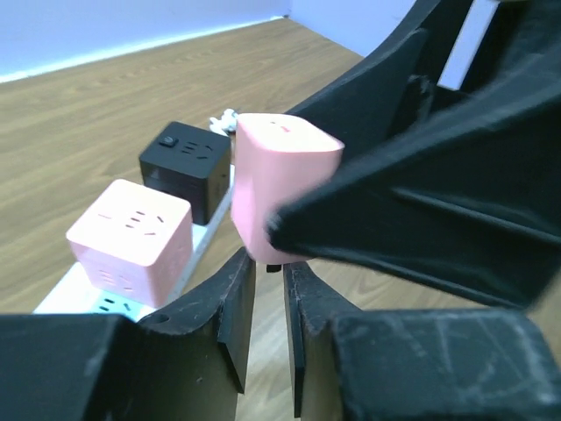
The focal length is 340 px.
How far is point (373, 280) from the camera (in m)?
0.33
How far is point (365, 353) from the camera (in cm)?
3.1
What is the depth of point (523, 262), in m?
0.09
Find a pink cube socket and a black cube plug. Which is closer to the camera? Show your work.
Pink cube socket: pixel (131, 240), depth: about 21.7 cm
Black cube plug: pixel (186, 162), depth: about 27.1 cm
Compare the depths: 21.7 < 27.1
Closer: pink cube socket
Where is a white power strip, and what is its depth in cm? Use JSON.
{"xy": [73, 296], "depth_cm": 24.6}
